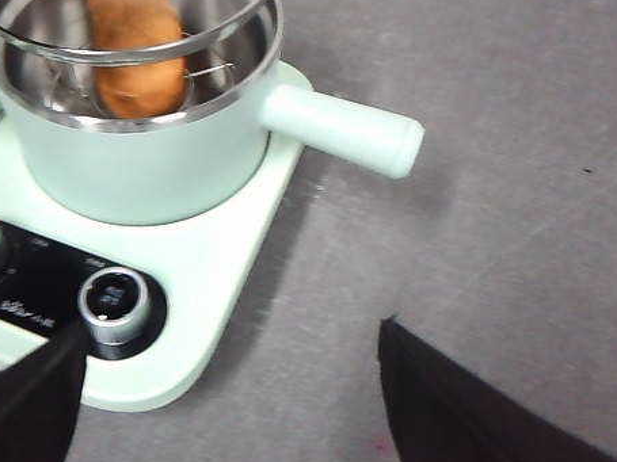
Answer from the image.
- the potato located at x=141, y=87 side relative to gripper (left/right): left
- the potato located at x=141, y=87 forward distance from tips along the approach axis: 8.2 in
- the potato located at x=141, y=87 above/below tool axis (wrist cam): up by 0.4 in
